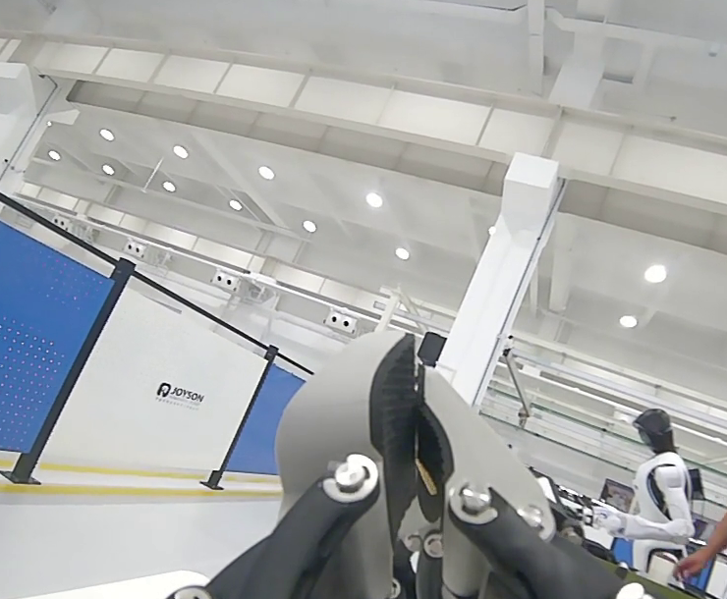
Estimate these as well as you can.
**What's the depth of the spot at x=700, y=227 in this frame? Reply in plain English.**
The spot at x=700, y=227 is at a depth of 458 cm.

**Now determine: the spot at x=85, y=548 or the spot at x=98, y=190, which is farther from the camera? Reply in plain English.**
Of the spot at x=85, y=548 and the spot at x=98, y=190, the camera is farther from the spot at x=98, y=190.

**Estimate how far from the lens the spot at x=313, y=346 is. Reply in plain English.**
The range from the camera to the spot at x=313, y=346 is 750 cm.

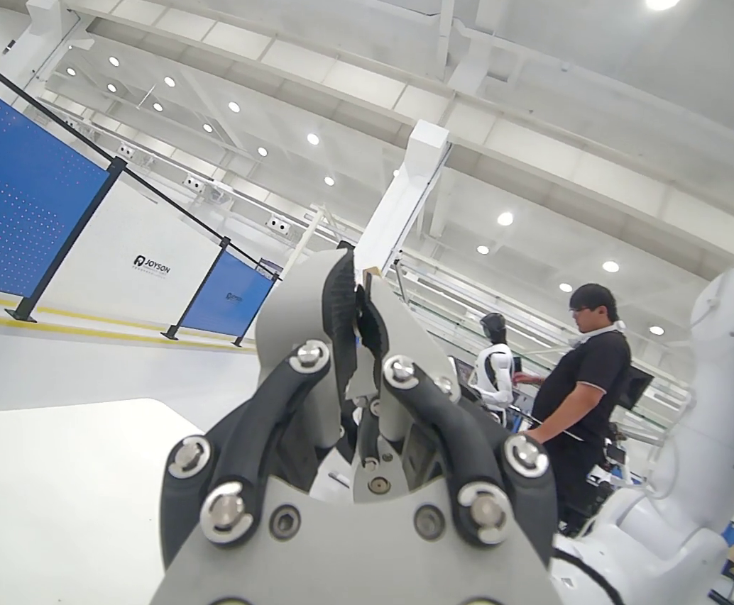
**What's the depth of the spot at x=350, y=181 in this frame? Reply in plain English.**
The spot at x=350, y=181 is at a depth of 722 cm.

**Now determine: the spot at x=204, y=75 or the spot at x=24, y=128, which is farther from the camera? Reply in plain English.**
Of the spot at x=204, y=75 and the spot at x=24, y=128, the camera is farther from the spot at x=204, y=75.

**Estimate how far from the lens the spot at x=229, y=142 is. Reply in plain English.**
The range from the camera to the spot at x=229, y=142 is 746 cm.

